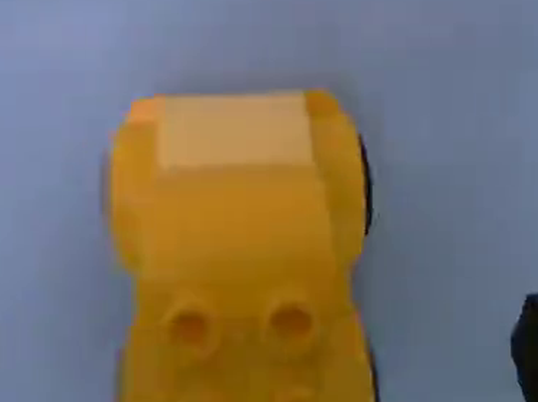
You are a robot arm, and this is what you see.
| wrist-cam gripper alignment to the yellow block car at <248, 366> | Left: 1 millimetre / down: 13 millimetres. |
| the yellow block car at <248, 366> distance to camera | 104 millimetres. |
